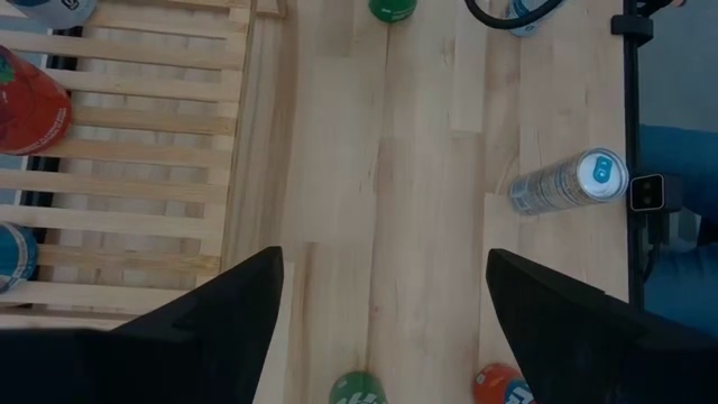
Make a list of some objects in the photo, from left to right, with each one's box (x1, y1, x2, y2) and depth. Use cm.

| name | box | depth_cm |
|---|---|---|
| red can | [0, 46, 72, 155] | 23.9 |
| wooden slatted rack | [0, 0, 254, 329] | 26.7 |
| silver drink can | [509, 148, 629, 215] | 33.7 |

